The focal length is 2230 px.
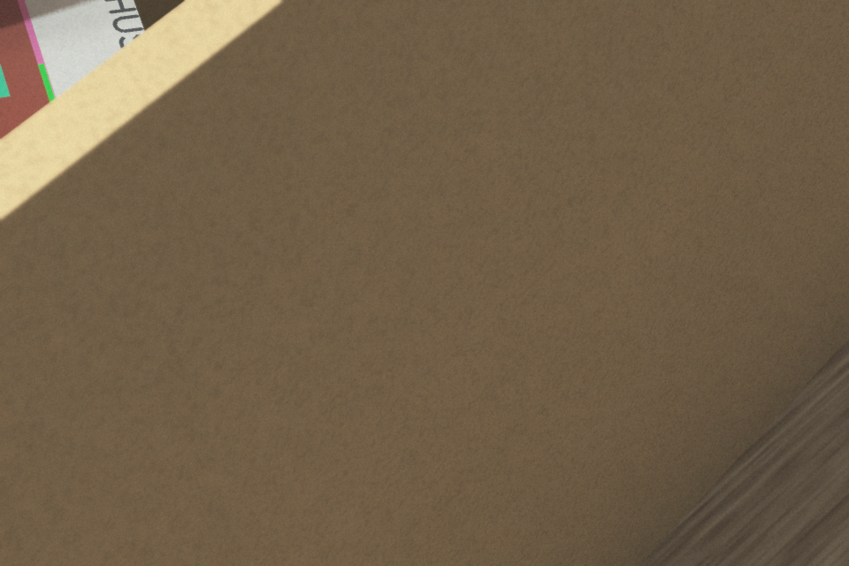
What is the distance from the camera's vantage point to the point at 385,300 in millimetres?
312

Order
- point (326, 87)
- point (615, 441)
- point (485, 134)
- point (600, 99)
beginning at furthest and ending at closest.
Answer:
point (615, 441), point (600, 99), point (485, 134), point (326, 87)

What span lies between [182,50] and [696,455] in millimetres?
233

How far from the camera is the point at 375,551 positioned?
35.2 cm

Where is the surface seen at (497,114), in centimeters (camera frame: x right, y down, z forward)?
(1.0, -2.3, 31.1)

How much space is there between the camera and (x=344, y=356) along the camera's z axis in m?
0.310

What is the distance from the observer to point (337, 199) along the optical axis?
28.7 centimetres

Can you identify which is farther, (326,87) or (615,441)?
(615,441)

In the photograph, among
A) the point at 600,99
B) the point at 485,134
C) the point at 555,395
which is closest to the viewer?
the point at 485,134

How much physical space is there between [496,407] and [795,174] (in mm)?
92

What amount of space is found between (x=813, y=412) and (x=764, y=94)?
12.2 cm

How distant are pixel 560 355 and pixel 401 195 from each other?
8.1 cm

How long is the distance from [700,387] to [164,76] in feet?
0.703

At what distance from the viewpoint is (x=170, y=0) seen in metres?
0.498

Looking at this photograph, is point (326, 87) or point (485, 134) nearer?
point (326, 87)

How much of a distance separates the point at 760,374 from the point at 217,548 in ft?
0.608

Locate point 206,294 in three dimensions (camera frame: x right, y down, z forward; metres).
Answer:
(-0.027, 0.001, 0.273)

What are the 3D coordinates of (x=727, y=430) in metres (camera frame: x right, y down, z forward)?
(0.063, 0.031, 0.466)

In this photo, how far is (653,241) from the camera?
1.248 ft

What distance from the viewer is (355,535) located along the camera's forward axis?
34.4cm

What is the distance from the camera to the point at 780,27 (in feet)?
1.239

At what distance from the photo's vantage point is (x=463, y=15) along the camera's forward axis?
28.9 cm

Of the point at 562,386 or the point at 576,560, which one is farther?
the point at 576,560
